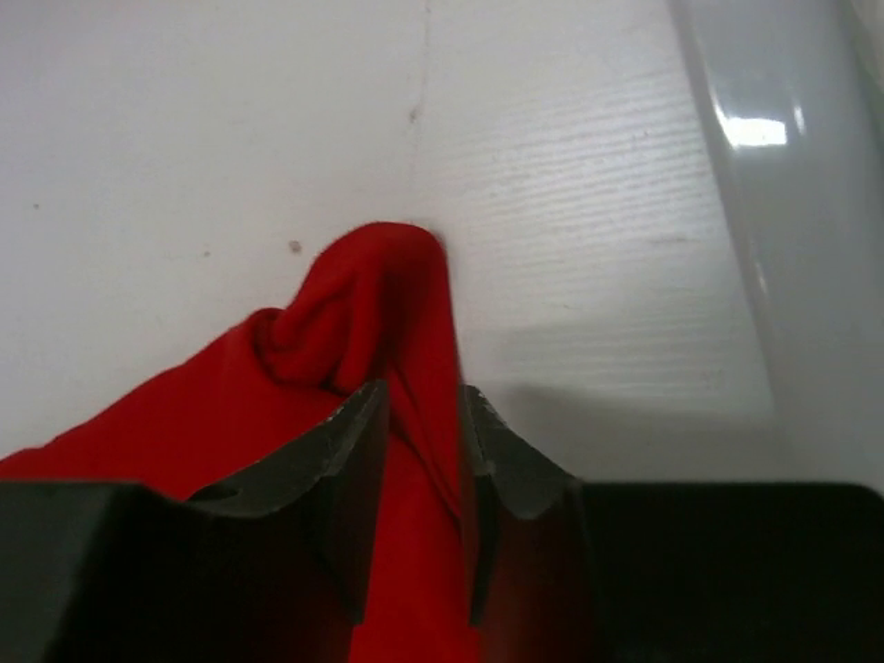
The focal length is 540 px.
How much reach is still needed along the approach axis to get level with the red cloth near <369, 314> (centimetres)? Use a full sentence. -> Along the gripper's pointing direction, the red cloth near <369, 314> lies ahead of the fingertips by 4.7 cm.
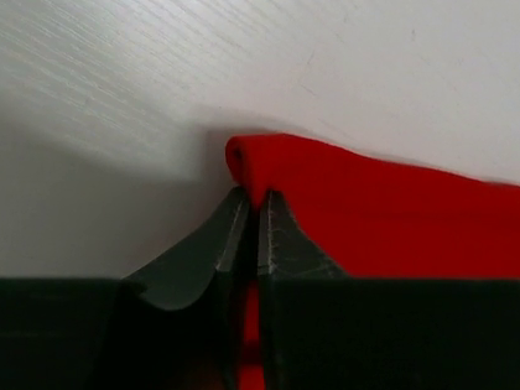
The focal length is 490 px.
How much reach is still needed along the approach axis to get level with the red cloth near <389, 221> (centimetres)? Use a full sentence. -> Along the gripper's pointing direction, the red cloth near <389, 221> lies ahead of the fingertips by 1.8 cm.
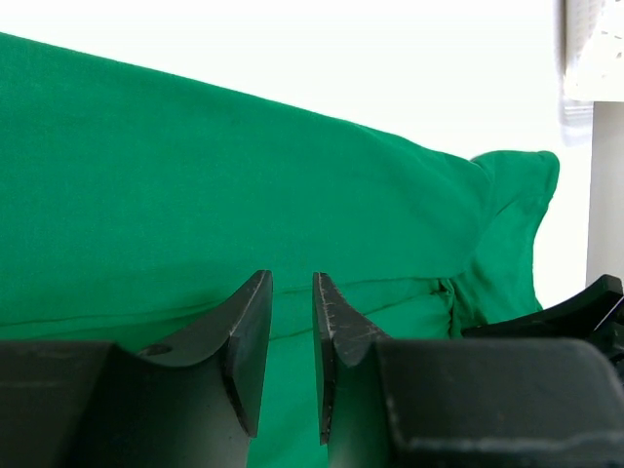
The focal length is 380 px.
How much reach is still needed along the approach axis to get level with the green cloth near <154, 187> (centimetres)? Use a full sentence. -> Along the gripper's pointing direction, the green cloth near <154, 187> lies ahead of the fingertips by 3.9 cm.
